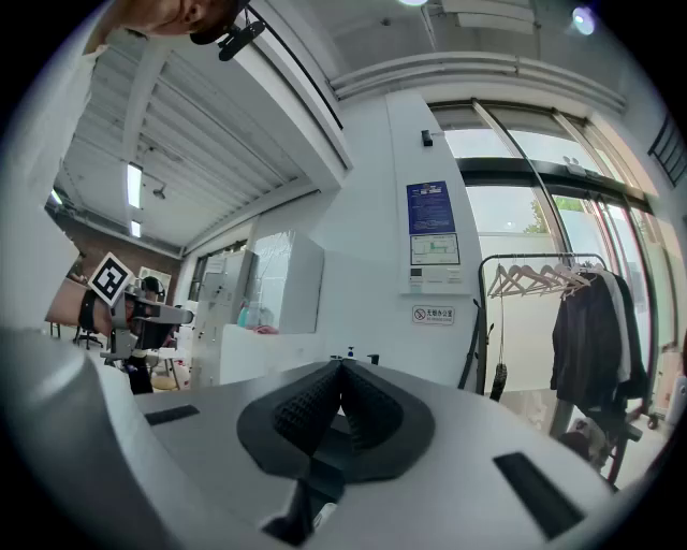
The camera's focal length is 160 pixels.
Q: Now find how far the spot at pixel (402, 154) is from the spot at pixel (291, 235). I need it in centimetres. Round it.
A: 128 centimetres
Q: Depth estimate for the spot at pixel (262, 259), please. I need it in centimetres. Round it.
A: 110 centimetres
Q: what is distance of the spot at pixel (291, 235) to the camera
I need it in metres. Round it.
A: 1.02 metres
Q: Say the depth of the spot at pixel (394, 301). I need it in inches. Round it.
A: 39 inches
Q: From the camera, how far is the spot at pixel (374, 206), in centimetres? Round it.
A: 126 centimetres
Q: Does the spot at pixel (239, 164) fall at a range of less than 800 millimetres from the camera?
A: no
